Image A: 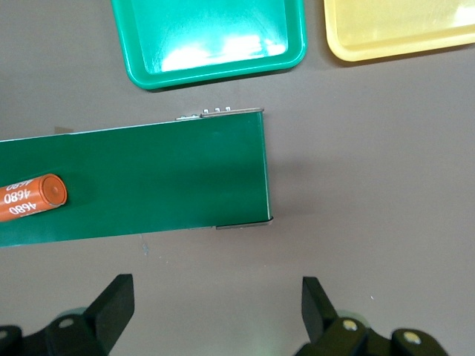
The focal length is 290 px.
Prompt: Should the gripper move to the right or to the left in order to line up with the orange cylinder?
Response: left

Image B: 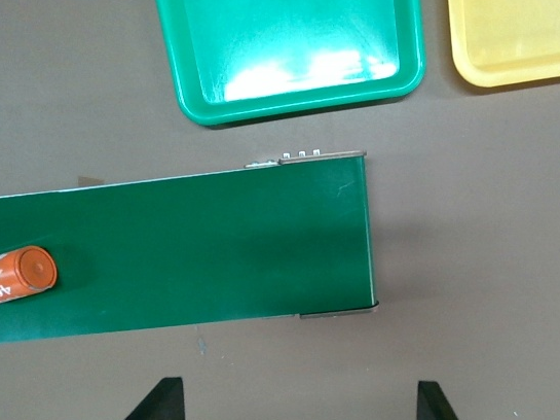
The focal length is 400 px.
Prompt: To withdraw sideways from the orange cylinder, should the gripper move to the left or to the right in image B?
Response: right

